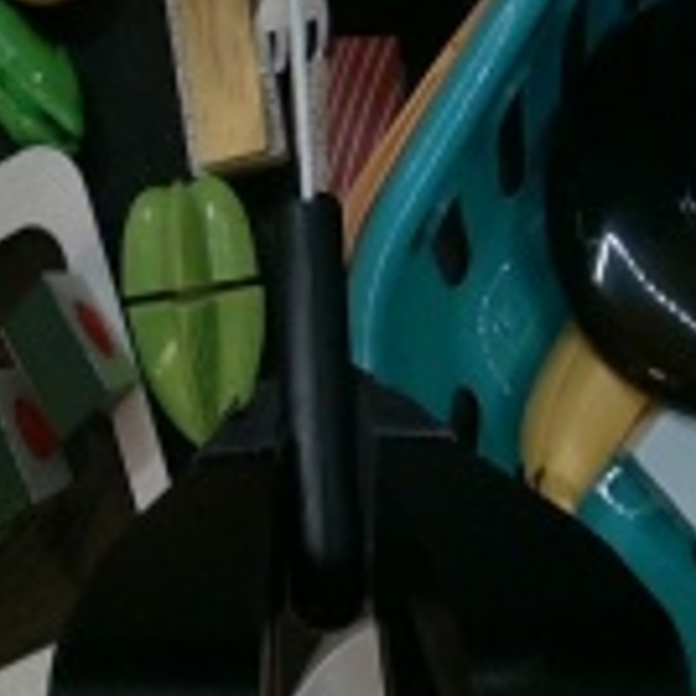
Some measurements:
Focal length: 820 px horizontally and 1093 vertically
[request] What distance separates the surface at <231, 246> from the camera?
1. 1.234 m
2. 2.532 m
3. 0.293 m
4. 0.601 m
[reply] 3. 0.293 m
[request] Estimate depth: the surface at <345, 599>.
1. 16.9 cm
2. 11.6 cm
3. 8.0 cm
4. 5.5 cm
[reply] 2. 11.6 cm
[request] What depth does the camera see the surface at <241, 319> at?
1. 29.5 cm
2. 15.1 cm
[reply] 1. 29.5 cm
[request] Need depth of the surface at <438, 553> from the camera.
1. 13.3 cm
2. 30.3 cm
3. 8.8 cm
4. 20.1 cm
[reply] 3. 8.8 cm
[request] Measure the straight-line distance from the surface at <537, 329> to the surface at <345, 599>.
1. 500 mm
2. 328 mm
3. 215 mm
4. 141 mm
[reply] 3. 215 mm
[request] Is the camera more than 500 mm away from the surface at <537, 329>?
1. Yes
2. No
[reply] 2. No
